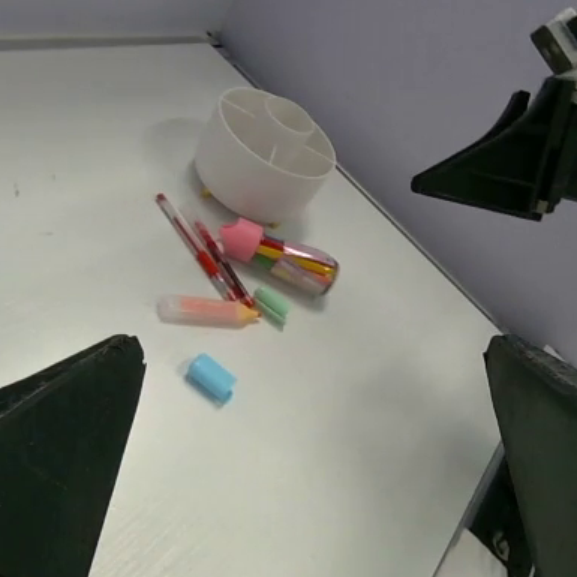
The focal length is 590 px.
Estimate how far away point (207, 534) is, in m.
0.429
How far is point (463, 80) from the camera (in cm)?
81.1
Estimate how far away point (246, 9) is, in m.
0.945
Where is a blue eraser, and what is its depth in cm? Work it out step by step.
Pixel: (206, 373)
Edges: (192, 363), (232, 395)
Size in pixels = √((232 − 192)² + (395 − 363)²) = 51 px
Real size ≈ 4.6 cm
Depth = focal length × real size ÷ size in pixels = 590 × 4.6 ÷ 51 = 53.2 cm
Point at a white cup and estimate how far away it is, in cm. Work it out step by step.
Pixel: (263, 153)
Edges: (210, 121), (315, 191)
Size in pixels = √((315 − 210)² + (191 − 121)²) = 126 px
Real size ≈ 13.6 cm
Depth = focal length × real size ÷ size in pixels = 590 × 13.6 ÷ 126 = 63.7 cm
